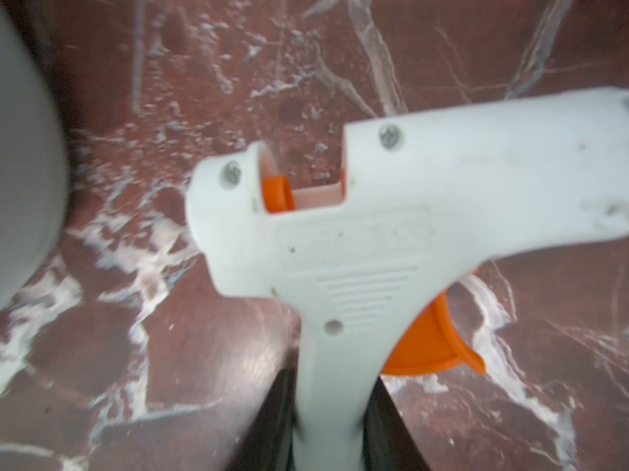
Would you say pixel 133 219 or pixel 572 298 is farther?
pixel 133 219

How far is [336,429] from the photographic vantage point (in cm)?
7.0

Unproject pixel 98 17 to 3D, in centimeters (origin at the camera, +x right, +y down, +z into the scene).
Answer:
(-8.4, -7.9, 10.5)

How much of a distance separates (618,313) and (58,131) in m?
0.235

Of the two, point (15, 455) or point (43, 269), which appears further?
point (15, 455)

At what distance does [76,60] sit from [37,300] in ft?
0.366

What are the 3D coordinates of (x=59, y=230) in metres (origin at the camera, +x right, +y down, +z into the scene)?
(-0.117, -0.002, 0.126)

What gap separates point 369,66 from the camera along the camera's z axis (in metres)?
0.095

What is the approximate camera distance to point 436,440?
0.126 meters

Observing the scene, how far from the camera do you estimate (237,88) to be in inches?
4.07

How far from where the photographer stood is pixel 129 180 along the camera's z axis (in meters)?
0.119

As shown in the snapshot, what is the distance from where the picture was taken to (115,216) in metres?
0.124

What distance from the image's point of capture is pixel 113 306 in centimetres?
13.6

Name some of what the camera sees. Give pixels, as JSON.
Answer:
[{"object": "white hot melt glue gun", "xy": [363, 245]}]

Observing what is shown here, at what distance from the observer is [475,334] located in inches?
4.38

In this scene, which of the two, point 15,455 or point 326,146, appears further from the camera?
point 15,455

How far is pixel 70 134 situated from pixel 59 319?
0.088 metres

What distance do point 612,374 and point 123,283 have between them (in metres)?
0.221
